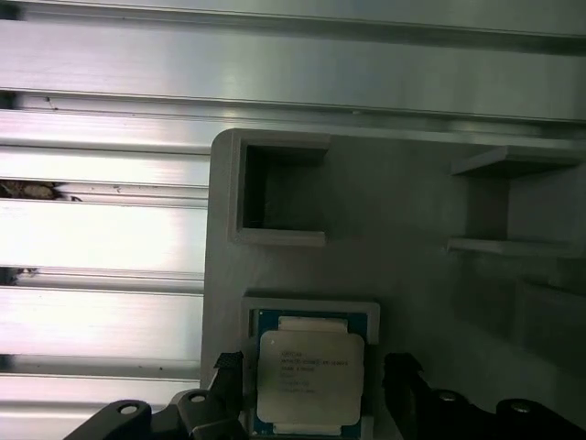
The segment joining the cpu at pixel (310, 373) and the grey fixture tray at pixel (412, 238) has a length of 7.3 centimetres.
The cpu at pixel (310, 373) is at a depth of 14.6 centimetres.
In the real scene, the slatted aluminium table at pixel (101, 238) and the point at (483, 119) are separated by 18.6 centimetres, point to point.
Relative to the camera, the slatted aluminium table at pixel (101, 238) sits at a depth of 16.4 centimetres.
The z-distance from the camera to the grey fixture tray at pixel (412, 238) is 16.2 centimetres.
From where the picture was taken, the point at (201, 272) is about 16.5 centimetres away.
